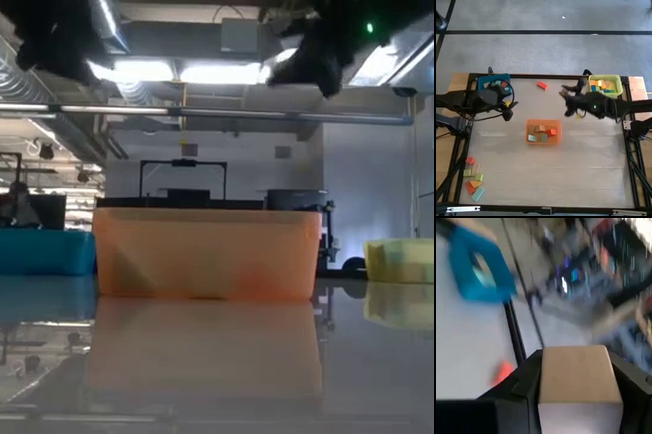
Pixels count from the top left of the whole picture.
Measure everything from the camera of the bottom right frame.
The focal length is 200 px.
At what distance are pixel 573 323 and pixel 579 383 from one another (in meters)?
2.93

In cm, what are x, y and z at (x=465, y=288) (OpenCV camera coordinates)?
(-17.3, -8.2, 43.8)

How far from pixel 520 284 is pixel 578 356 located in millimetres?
2388

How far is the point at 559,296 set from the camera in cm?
319.2

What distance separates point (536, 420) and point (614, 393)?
0.099 feet

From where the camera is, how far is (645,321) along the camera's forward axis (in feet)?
9.24

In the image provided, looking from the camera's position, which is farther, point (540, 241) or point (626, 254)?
point (540, 241)

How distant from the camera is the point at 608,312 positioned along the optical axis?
3.13 m

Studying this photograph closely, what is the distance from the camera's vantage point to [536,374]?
0.07m

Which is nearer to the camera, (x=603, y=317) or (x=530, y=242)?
(x=603, y=317)

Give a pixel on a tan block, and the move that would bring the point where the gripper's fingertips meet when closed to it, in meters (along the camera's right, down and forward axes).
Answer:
[577,375], offset (-0.001, 0.001, -0.032)

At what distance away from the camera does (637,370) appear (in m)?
0.08

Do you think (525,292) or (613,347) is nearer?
(525,292)

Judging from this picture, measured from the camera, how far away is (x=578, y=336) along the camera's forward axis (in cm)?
287.1

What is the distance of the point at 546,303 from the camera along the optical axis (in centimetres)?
267.6

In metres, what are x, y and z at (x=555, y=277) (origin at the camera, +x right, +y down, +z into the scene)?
(0.143, -0.592, 2.369)

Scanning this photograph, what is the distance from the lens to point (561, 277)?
2.33m

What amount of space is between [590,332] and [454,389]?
3.16 meters
